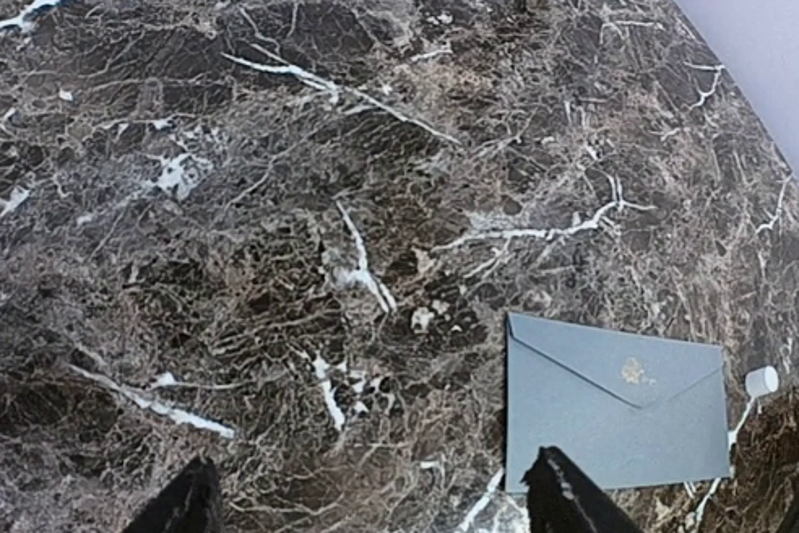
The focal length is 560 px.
- If the envelope and the small white cap seen at (762,382) are sorted by x with reverse=True, which ends up last, the envelope or the small white cap seen at (762,382)?
- The envelope.
- If the camera had to dodge the envelope, which way should it dodge, left or right?
- Left.
- If I draw an arrow from the gripper to the small white cap seen at (762,382), does it point right or left?
- Right.
